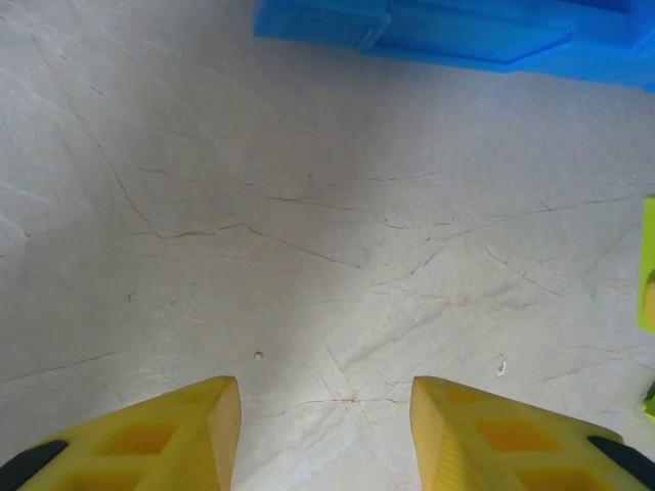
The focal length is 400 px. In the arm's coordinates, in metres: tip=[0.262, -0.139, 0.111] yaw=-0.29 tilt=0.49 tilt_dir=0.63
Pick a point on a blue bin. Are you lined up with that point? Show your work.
Blue bin: at (585, 40)
Where the gripper would land: (260, 310)
Offset right in the image: about 0.117 m
Offset up in the image: about 0.109 m
Image right, in the arm's axes = (cos(yaw), sin(yaw)) = (cos(-0.29), sin(-0.29)) = (0.958, -0.286)
Image up, in the arm's axes = (-sin(yaw), cos(yaw)) = (0.286, 0.958)
Move = offset right * image right + offset up * image up = 0.117 * (0.958, -0.286) + 0.109 * (0.286, 0.958) = (0.143, 0.071) m
Target = tip + move = (0.262, -0.139) + (0.143, 0.071) = (0.405, -0.068) m
Length of the move = sqrt(0.143^2 + 0.071^2) = 0.160 m
Lined up (within 0.02 m)? 0.160 >= 0.02, so no
